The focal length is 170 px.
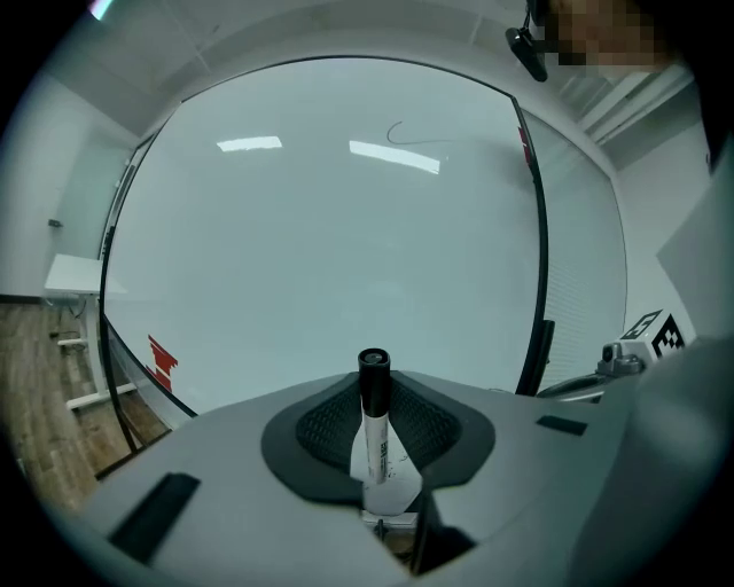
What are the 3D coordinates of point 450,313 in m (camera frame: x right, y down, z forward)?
(0.101, 0.027, 0.202)

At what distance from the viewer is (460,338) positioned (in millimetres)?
200

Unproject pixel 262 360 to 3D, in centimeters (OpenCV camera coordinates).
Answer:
(-14.5, 9.4, 20.5)

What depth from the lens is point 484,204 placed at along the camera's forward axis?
206 mm

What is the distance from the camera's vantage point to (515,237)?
203 mm

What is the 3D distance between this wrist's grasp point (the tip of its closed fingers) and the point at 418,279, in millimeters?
128

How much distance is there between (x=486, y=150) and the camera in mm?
210

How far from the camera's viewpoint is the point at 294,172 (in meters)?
0.214

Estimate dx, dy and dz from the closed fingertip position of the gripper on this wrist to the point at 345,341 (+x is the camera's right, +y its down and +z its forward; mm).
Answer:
(-36, 7, 94)

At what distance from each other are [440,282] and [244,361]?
0.287 m

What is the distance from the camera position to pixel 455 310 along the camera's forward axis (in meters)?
0.202

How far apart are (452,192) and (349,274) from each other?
0.183 meters

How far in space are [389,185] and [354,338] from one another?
0.673 ft

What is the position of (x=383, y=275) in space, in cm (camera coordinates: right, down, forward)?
(1.8, -1.9, 20.6)

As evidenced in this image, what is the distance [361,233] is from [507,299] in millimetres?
216

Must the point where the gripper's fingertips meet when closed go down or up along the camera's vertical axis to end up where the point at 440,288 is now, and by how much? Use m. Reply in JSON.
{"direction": "up", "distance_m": 0.057}

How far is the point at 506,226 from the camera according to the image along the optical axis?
0.670ft

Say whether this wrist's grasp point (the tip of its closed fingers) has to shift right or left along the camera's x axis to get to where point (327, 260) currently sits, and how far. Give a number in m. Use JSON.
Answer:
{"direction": "left", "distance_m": 0.059}

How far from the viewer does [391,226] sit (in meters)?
0.208

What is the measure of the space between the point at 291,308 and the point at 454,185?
279 mm

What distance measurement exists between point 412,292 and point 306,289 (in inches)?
5.08

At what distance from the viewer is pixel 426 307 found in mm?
203
